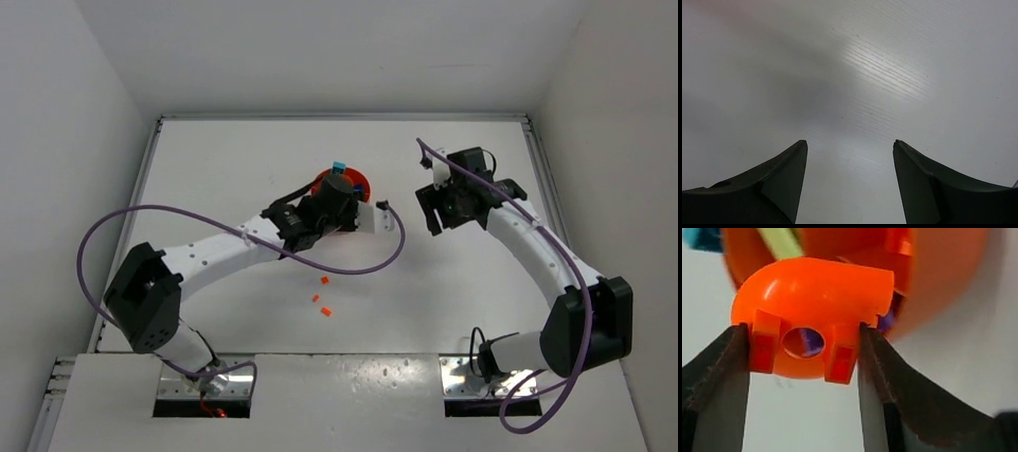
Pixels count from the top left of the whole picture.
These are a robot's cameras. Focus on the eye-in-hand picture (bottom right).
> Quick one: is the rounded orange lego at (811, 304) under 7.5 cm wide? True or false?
True
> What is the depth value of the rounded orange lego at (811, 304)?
14.0 cm
